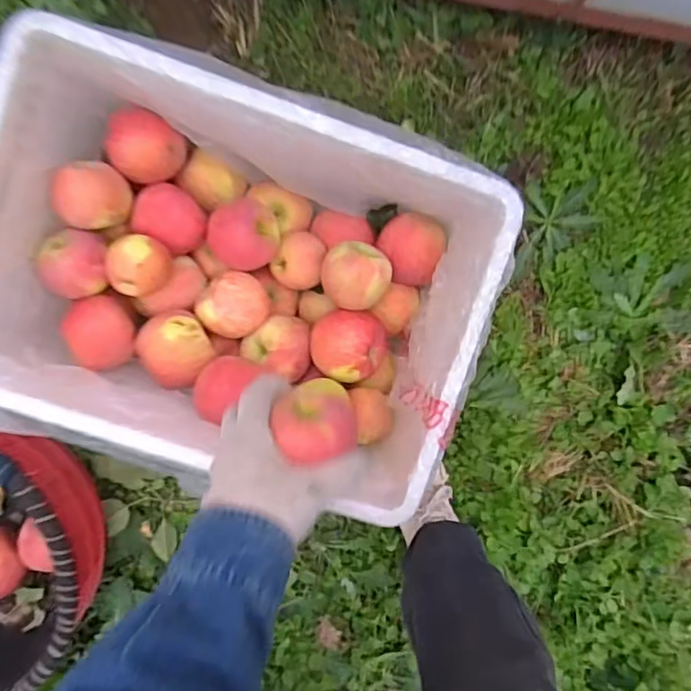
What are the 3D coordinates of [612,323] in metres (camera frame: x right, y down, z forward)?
(0.384, -0.032, 0.834)

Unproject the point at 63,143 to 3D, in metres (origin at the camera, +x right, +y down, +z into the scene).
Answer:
(-0.291, -0.208, 0.599)

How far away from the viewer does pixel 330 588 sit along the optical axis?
2.782ft

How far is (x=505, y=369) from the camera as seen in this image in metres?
0.829

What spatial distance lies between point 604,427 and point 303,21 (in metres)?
0.697

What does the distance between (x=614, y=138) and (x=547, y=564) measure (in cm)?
61.1

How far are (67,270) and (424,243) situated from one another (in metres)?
0.408

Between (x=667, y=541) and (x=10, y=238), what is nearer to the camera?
(x=10, y=238)

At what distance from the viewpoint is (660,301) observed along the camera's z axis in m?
0.838

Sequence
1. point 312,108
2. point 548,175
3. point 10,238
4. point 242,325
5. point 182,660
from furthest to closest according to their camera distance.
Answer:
point 548,175 > point 242,325 > point 10,238 > point 312,108 > point 182,660

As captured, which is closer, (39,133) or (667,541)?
(39,133)

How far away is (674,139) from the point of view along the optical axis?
0.811 meters

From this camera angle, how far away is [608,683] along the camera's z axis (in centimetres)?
83.0

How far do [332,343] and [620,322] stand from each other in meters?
0.446

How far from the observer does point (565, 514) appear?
0.853 metres

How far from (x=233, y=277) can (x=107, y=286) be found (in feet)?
0.464

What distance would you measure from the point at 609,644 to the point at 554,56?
2.710 feet

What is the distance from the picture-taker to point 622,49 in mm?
764

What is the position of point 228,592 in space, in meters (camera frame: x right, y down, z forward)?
(-0.069, 0.145, 0.341)

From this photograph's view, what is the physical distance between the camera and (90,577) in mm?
719

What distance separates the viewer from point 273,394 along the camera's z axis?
0.449m

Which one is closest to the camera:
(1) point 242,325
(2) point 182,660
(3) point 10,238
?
(2) point 182,660

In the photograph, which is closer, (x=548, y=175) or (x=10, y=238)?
(x=10, y=238)
